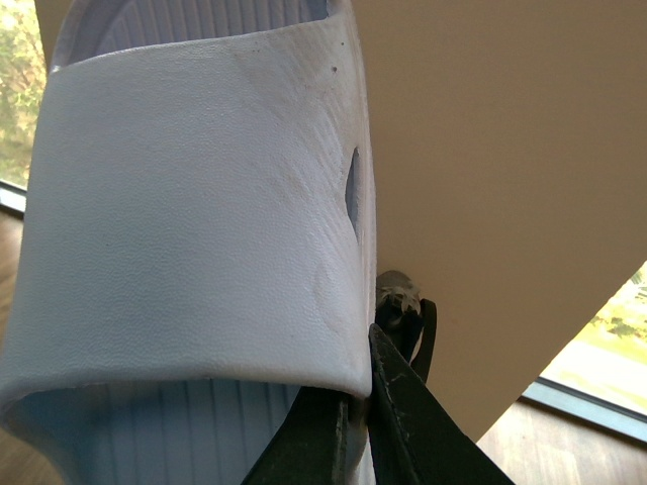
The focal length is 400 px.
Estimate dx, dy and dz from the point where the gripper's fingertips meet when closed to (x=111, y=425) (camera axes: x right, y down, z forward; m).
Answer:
(-0.064, 0.025, 0.006)

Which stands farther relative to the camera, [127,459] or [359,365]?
[127,459]

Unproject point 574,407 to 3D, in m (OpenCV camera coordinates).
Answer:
(0.576, 0.369, 0.915)

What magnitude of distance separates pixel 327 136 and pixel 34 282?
64 mm

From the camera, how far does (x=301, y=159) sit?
0.08 meters

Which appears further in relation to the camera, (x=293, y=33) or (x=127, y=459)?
(x=127, y=459)

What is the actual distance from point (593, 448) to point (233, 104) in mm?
1075

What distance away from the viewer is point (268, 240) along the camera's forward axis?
2.83 inches

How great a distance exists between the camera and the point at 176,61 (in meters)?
0.08

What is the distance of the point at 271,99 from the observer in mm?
79

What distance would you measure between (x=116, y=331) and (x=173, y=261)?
0.01 metres

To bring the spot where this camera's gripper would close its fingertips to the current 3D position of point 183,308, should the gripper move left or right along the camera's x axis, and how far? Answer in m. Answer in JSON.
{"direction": "left", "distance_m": 0.031}

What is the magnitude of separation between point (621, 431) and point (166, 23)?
116.0 cm

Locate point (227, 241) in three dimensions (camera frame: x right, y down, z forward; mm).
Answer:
(-17, -1, 70)

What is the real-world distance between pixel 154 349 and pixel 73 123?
5.2 centimetres

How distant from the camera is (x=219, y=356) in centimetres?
6.4

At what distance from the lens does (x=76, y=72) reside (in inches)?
3.33

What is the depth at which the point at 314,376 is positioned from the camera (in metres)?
0.07

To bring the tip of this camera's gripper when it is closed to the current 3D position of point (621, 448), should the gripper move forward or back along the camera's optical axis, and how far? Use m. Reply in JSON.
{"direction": "forward", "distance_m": 0.762}

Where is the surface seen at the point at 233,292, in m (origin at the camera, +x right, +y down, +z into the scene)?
(-0.015, 0.008, 0.067)

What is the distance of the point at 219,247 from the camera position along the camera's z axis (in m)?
0.07

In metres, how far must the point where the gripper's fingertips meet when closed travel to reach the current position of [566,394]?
1.07

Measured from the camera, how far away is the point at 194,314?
6.5cm

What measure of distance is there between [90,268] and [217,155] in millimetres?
30
